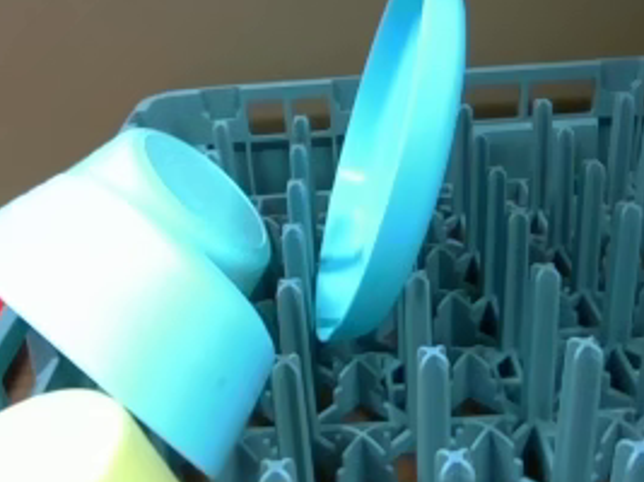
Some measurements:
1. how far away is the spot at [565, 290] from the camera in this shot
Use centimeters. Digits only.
45.7
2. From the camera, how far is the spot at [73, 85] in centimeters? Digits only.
59.4
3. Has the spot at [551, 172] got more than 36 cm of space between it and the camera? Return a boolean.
True
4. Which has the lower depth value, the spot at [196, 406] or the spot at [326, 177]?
spot at [196, 406]
